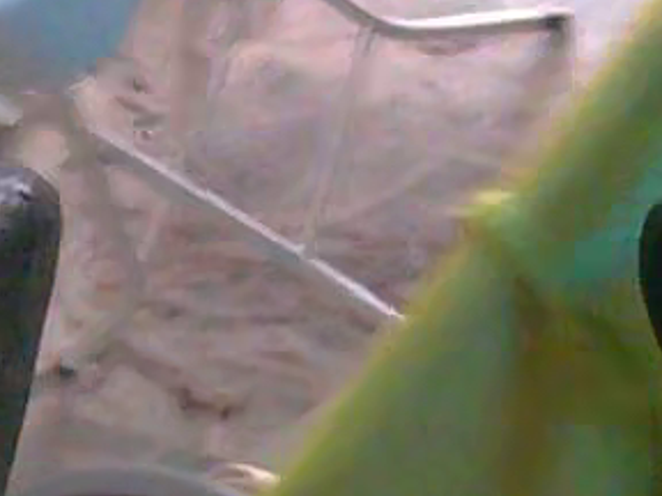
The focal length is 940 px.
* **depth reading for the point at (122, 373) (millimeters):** 1157
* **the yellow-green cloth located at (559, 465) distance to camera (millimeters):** 114
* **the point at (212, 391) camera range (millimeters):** 1085
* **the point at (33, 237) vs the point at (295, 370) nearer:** point at (33, 237)
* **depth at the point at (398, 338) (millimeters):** 116
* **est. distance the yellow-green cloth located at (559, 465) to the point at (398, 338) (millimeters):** 24
